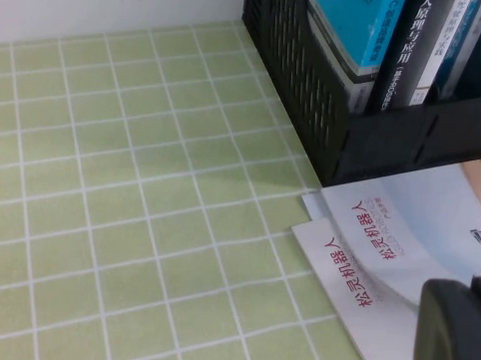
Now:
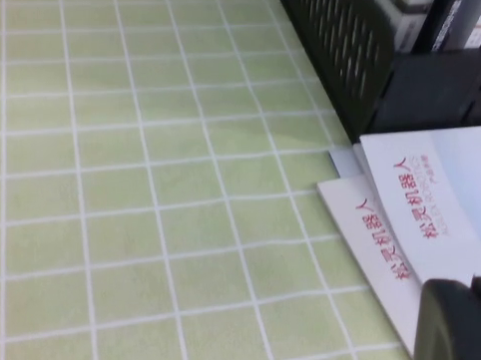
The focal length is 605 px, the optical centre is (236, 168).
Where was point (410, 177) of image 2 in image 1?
[367, 215]
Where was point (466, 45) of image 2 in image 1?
[410, 103]
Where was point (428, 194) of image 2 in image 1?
[384, 228]
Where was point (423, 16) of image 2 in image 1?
[371, 83]
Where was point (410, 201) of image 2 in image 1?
[369, 234]
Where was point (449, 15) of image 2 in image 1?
[392, 82]
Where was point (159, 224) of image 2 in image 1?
[159, 272]
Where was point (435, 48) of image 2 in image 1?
[384, 107]
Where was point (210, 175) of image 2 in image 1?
[200, 223]
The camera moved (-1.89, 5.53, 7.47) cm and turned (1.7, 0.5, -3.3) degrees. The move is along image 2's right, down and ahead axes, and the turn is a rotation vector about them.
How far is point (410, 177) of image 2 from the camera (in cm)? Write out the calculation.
Match in image 1: (367, 215)
Lens distortion: small
With the camera's turn undone = (367, 215) rotated by (-1.7, -0.5, 3.3) degrees = (358, 240)
Shift in y = 240 - 177 = 63 px
Pixels from centre = 240 - 168 = 72 px
Depth = (focal length * move down - pixels from centre * move ahead) / shift = (605 * 5.53 - 72 * 7.47) / 63 = (3345.65 - 537.84) / 63 = 2807.81 / 63 = 44.6 cm
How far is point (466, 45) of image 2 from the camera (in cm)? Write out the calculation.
Match in image 1: (410, 103)
Lens distortion: small
With the camera's turn undone = (410, 103) rotated by (-1.7, -0.5, 3.3) degrees = (407, 131)
Shift in y = 131 - 45 = 86 px
Pixels from centre = 131 - 168 = -37 px
Depth = (focal length * move down - pixels from centre * move ahead) / shift = (605 * 5.53 - (-37) * 7.47) / 86 = (3345.65 - (-276.39)) / 86 = 3622.04 / 86 = 42.1 cm
